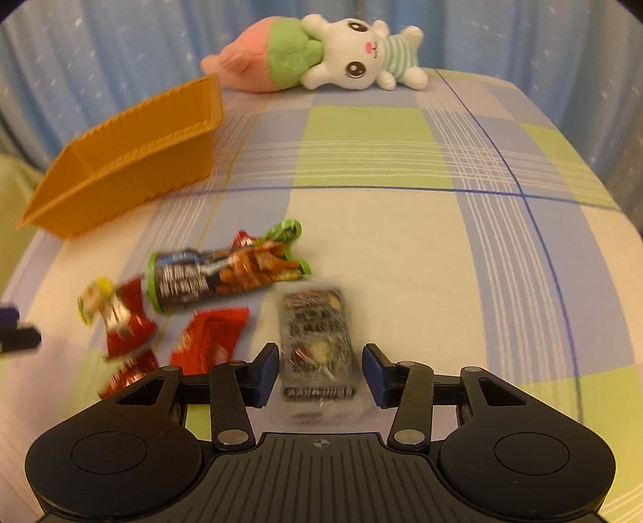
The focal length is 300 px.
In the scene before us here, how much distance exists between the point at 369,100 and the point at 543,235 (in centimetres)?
29.7

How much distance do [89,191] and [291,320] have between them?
0.824 ft

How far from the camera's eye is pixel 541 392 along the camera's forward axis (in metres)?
0.141

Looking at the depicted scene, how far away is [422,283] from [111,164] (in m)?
0.469

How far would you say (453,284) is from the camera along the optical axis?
0.641 ft

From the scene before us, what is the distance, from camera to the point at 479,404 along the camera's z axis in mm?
65

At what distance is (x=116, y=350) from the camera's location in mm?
174

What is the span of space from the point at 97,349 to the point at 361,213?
249 millimetres

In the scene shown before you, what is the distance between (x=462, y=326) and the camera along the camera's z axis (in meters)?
0.177

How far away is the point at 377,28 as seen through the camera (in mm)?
337

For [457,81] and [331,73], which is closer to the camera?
[331,73]

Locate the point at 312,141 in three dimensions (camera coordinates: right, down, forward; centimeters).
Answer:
(-1.0, -15.3, 31.4)

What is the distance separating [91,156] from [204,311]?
1.241 ft

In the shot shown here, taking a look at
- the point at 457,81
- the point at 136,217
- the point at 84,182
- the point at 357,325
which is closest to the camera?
the point at 357,325

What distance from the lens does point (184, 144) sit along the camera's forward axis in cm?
23.7

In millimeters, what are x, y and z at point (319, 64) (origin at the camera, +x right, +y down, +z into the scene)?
(-2, -317, 368)

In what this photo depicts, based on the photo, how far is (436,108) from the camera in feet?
1.137

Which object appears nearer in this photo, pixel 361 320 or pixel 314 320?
pixel 314 320

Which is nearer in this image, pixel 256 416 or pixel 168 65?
pixel 256 416

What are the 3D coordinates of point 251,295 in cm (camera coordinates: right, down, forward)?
(-4.9, 1.2, 20.8)

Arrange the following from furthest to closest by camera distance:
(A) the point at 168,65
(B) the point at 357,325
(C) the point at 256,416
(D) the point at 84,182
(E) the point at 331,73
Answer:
(A) the point at 168,65 → (E) the point at 331,73 → (D) the point at 84,182 → (B) the point at 357,325 → (C) the point at 256,416

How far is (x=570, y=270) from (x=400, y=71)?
1.228 ft

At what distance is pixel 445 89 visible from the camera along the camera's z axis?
15.42 inches
